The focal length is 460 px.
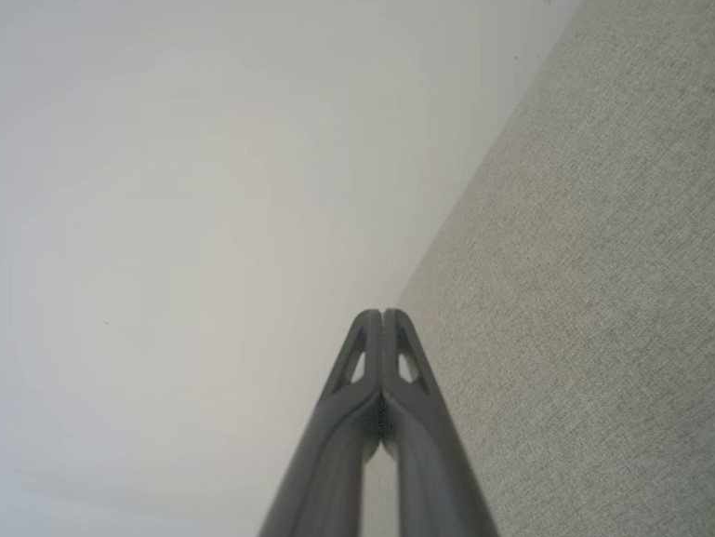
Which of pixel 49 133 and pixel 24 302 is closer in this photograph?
pixel 49 133

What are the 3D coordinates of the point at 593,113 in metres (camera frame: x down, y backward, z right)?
(-0.086, -0.246, 0.132)

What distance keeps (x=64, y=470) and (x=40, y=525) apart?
0.436 feet

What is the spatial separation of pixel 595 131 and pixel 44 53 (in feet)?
1.932

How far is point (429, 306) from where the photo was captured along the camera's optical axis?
360 mm

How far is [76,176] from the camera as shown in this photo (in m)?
0.608

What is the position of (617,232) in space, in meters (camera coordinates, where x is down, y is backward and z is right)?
(-0.016, -0.201, 0.117)

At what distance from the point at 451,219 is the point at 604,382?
229mm

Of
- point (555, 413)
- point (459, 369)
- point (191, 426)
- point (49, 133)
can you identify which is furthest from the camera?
point (191, 426)

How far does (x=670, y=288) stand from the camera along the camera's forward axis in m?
0.169

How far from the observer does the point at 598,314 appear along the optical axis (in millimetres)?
198

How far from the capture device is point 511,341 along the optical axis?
0.246 metres

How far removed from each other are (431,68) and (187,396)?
69.9 cm

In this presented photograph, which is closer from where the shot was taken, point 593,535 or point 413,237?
point 593,535

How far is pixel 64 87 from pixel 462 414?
576 millimetres

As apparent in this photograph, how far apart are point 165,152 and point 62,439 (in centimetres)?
68.6

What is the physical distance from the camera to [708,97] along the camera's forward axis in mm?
177

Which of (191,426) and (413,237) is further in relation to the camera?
(191,426)

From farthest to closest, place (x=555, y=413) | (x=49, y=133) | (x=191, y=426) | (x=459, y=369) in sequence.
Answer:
(x=191, y=426), (x=49, y=133), (x=459, y=369), (x=555, y=413)

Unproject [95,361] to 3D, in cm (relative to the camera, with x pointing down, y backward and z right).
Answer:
(15.8, -80.9, -44.7)

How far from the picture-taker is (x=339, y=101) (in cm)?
55.8

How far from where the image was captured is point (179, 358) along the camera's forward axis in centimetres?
80.6

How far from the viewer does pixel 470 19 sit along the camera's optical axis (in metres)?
0.501
